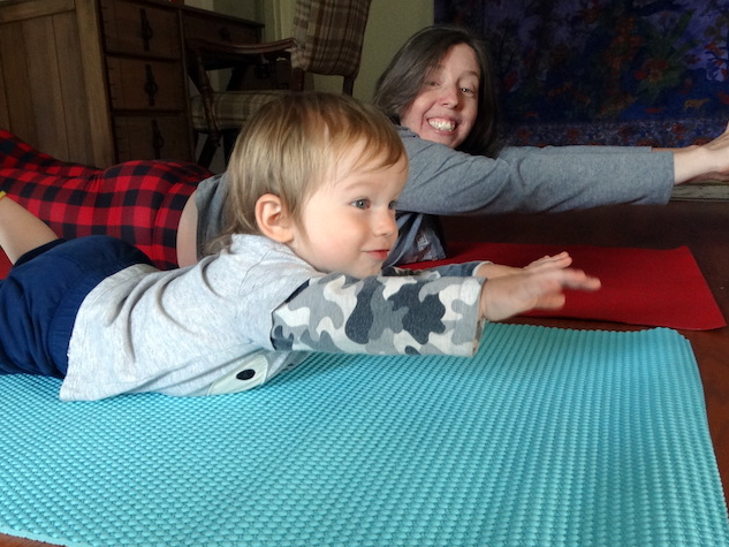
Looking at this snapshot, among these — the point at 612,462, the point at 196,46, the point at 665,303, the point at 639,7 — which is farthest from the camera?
the point at 639,7

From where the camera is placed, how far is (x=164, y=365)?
2.46ft

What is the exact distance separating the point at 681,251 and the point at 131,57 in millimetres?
1764

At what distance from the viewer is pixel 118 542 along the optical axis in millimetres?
493

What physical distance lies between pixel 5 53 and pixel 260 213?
1877mm

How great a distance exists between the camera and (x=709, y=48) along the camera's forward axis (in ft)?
10.9

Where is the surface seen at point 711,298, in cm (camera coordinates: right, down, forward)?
(59, 4, 121)

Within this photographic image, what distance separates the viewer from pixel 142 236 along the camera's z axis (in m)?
1.35

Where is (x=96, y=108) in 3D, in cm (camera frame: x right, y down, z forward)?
(-87, -53, 210)

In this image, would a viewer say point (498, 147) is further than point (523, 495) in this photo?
Yes

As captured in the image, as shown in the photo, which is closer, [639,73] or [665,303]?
[665,303]

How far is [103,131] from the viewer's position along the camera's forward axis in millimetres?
2101

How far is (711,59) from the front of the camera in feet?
10.9

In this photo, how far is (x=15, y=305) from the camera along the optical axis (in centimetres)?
80

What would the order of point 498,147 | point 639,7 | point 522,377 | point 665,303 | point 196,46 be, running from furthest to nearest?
1. point 639,7
2. point 196,46
3. point 498,147
4. point 665,303
5. point 522,377

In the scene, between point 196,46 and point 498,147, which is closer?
point 498,147

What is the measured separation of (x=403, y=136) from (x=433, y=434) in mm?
759

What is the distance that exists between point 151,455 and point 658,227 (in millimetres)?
1944

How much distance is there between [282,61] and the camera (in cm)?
305

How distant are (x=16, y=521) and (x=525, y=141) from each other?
3442 millimetres

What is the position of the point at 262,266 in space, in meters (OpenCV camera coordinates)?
(-0.11, -0.01, 0.70)

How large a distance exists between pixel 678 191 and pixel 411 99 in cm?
214

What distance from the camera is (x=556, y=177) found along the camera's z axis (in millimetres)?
1186
